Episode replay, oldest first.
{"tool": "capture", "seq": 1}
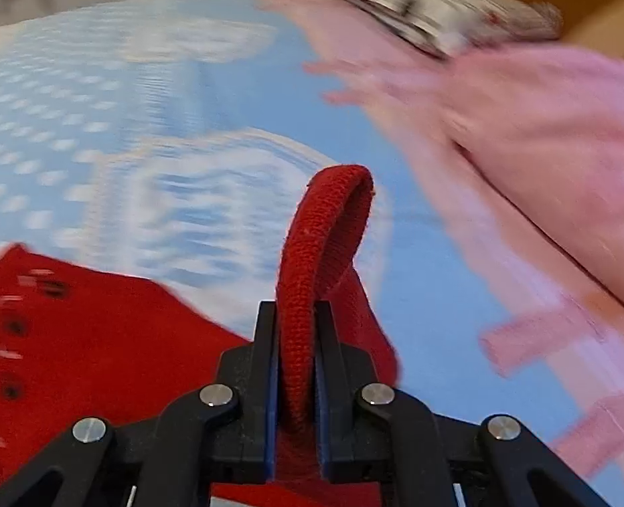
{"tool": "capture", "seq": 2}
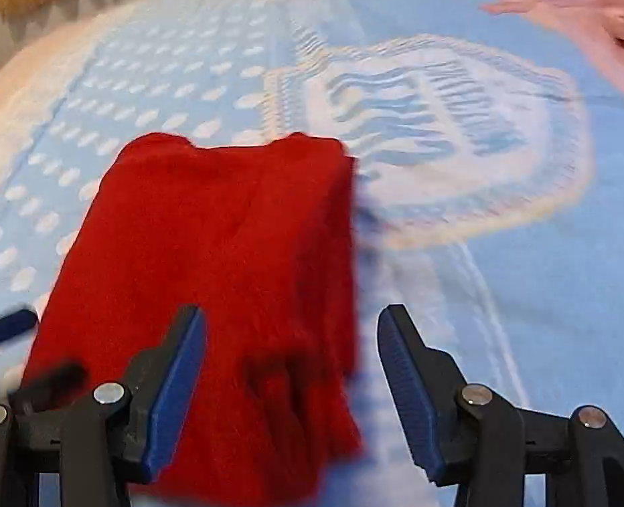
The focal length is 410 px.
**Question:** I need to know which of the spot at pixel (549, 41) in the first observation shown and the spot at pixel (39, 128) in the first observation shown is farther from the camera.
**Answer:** spot at pixel (549, 41) in the first observation shown

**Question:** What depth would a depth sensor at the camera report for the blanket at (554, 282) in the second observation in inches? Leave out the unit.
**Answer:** 8.1

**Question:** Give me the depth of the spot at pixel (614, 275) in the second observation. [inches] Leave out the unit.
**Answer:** 7.6

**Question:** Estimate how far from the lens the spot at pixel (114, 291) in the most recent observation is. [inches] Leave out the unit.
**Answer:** 8.7

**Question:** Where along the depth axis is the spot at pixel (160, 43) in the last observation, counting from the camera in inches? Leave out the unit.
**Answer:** 23.8

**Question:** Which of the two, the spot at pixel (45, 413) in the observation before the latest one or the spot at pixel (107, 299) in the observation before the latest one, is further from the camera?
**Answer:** spot at pixel (107, 299) in the observation before the latest one

